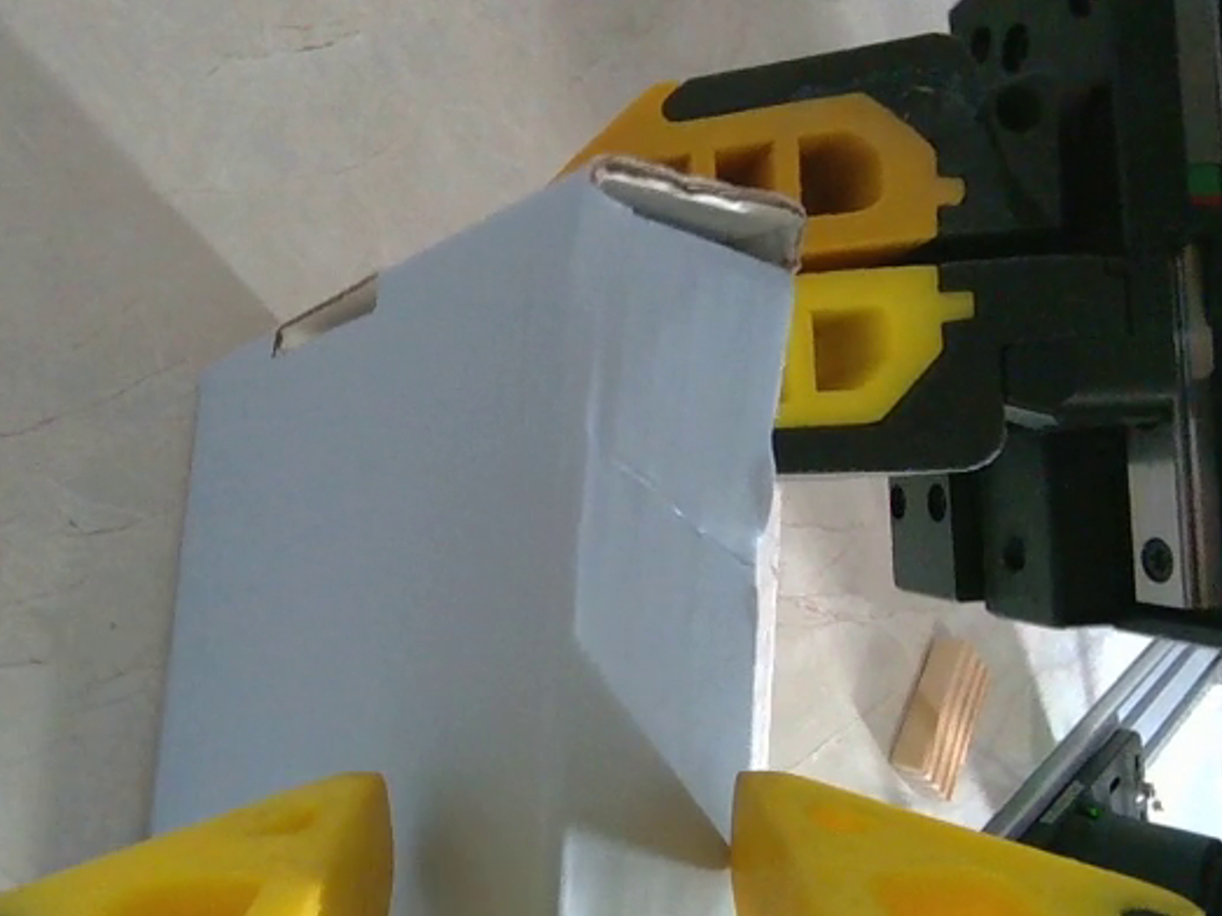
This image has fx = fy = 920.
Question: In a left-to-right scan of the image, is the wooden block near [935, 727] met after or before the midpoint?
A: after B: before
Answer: A

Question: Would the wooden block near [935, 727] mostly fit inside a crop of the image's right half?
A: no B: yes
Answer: B

